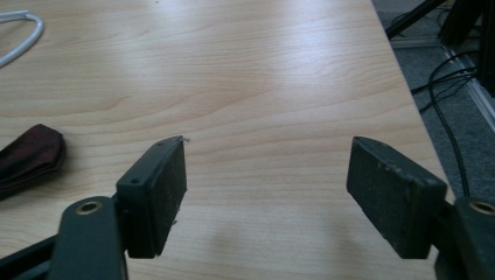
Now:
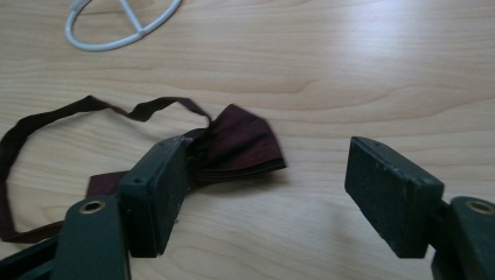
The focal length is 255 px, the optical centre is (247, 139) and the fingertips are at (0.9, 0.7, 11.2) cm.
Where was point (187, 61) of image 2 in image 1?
[22, 92]
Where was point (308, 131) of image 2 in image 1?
[108, 140]
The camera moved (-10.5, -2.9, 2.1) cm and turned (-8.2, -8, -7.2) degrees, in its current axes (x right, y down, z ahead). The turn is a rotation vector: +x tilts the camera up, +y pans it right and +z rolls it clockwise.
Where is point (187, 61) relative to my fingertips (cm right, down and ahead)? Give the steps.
Same point in image 1: (22, 92)
Lens distortion: small
Corrected for the turn = (22, 92) rotated by (8.2, 8, 7.2) degrees = (80, 36)
Parallax in x = 80 - 187 = -107 px
Pixels from centre = 80 - 247 = -167 px
Depth = (focal length * move right - pixels from centre * move ahead) / parallax = (255 * (-10.5) - (-167) * 2.1) / (-107) = (-2677.5 - (-350.7)) / (-107) = -2326.8 / (-107) = 21.7 cm
Right of the camera = (x - centre x) * depth / focal length = (187 - 247) * 21.7 / 255 = -5.1 cm
Down from the camera = (y - centre y) * depth / focal length = (61 - 139) * 21.7 / 255 = -6.6 cm
From the fingertips = (right, down, depth) - fingertips = (-5.1, -6.6, 21.7) - (0.9, 0.7, 11.2) = (-6.0, -7.3, 10.5) cm
If I closed now, would that point be between the fingertips? no
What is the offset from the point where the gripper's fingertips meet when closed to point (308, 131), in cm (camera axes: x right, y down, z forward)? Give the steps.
Same point in image 1: (108, 140)
Lens distortion: small
Corrected for the turn = (108, 140) rotated by (8.2, 8, 7.2) degrees = (153, 90)
Parallax in x = 153 - 308 = -155 px
Pixels from centre = 153 - 247 = -94 px
Depth = (focal length * move right - pixels from centre * move ahead) / parallax = (255 * (-10.5) - (-94) * 2.1) / (-155) = (-2677.5 - (-197.4)) / (-155) = -2480.1 / (-155) = 16.0 cm
Right of the camera = (x - centre x) * depth / focal length = (308 - 247) * 16.0 / 255 = 3.8 cm
Down from the camera = (y - centre y) * depth / focal length = (131 - 139) * 16.0 / 255 = -0.5 cm
From the fingertips = (right, down, depth) - fingertips = (3.8, -0.5, 16.0) - (0.9, 0.7, 11.2) = (2.9, -1.2, 4.8) cm
If I closed now, would that point be between the fingertips? no
